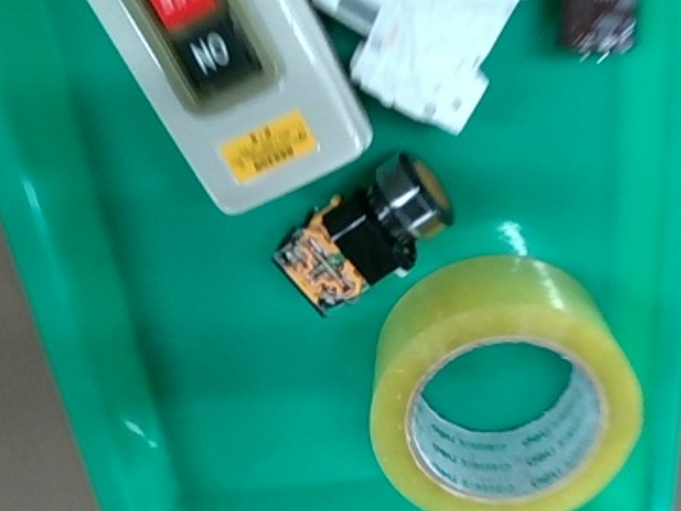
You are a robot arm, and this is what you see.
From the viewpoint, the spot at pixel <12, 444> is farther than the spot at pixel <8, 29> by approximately 9.1 cm.
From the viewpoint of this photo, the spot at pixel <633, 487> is 33.4 cm away.
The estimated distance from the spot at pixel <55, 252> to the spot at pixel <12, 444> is 12.4 cm.
